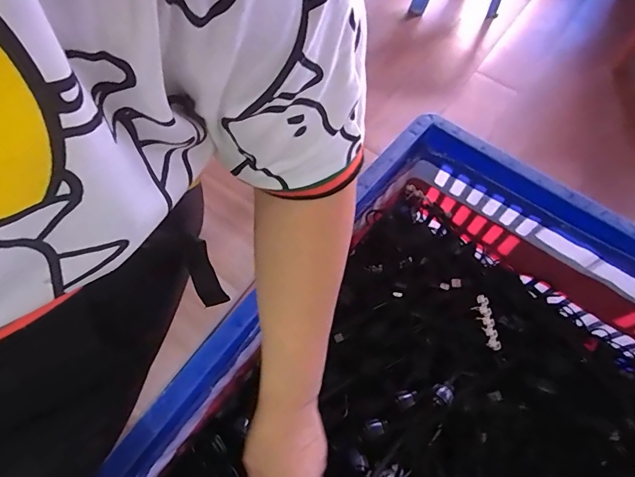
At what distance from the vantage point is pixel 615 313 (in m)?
0.66

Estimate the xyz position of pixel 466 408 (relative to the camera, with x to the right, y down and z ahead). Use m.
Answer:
(0.187, 0.214, 0.543)

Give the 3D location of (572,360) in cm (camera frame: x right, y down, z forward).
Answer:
(33.2, 15.9, 56.7)

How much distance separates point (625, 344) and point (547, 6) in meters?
1.32

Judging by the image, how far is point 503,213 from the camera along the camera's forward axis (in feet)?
2.12

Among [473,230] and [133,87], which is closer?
[133,87]

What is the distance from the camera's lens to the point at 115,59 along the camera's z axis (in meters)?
0.14

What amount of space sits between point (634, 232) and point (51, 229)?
0.63m

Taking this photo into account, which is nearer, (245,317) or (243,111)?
(243,111)

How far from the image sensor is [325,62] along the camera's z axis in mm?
212

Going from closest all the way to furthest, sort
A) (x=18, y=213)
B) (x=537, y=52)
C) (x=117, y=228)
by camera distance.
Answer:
(x=18, y=213) → (x=117, y=228) → (x=537, y=52)

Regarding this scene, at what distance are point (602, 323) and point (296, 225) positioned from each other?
601 mm

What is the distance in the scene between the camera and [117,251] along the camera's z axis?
199mm

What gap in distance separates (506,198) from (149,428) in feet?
1.77

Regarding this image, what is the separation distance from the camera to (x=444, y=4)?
60.03 inches

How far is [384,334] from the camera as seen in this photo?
0.59 m

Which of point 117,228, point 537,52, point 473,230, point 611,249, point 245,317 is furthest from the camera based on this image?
point 537,52

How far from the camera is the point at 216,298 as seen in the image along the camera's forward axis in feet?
1.23

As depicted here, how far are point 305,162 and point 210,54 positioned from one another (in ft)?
0.37

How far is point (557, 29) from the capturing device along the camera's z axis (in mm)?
1444

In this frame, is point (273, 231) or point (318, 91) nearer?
point (318, 91)

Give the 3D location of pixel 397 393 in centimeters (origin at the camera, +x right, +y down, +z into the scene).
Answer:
(10.0, 19.5, 53.9)
